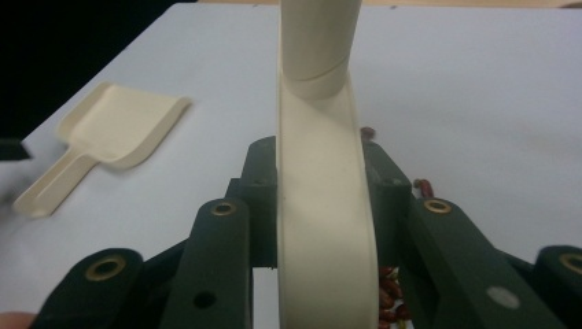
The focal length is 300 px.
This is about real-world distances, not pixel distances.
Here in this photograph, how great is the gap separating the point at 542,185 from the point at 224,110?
261 mm

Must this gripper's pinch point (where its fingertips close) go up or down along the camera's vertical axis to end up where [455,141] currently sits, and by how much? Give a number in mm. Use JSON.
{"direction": "up", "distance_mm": 22}

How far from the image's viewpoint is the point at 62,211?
0.996 feet

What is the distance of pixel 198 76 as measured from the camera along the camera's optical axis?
361mm

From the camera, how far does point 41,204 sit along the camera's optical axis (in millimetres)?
296

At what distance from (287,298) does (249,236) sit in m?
0.019

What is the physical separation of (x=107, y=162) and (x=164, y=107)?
3.49 inches

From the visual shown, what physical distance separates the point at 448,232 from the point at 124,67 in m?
0.502

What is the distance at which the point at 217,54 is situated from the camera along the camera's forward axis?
374 mm

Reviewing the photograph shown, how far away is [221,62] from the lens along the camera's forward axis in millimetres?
359

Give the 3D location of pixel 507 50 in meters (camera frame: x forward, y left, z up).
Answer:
(0.230, -0.169, 0.089)

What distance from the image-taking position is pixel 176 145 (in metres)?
0.300

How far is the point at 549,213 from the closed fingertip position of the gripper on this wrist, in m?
0.141

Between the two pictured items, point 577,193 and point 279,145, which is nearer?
point 279,145

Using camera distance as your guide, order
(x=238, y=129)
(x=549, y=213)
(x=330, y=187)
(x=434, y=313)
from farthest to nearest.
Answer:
1. (x=238, y=129)
2. (x=549, y=213)
3. (x=330, y=187)
4. (x=434, y=313)

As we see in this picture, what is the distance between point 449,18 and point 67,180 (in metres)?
0.408

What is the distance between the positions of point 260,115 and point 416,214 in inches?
8.96

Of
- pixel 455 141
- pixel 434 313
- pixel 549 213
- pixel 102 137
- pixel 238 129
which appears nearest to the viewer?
pixel 434 313

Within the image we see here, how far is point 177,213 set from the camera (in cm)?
25.0

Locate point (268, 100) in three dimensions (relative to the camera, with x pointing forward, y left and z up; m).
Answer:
(0.291, 0.022, 0.062)

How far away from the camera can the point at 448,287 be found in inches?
2.14

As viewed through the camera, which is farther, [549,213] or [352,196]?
[549,213]

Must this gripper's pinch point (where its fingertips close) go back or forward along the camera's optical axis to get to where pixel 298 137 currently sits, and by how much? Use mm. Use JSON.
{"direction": "back", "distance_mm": 20}

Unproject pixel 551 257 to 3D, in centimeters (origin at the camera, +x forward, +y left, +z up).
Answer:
(6.0, -5.2, -1.9)

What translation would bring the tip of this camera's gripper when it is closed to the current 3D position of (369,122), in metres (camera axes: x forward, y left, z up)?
(0.122, -0.054, 0.039)

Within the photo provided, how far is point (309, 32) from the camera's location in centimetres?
8.0
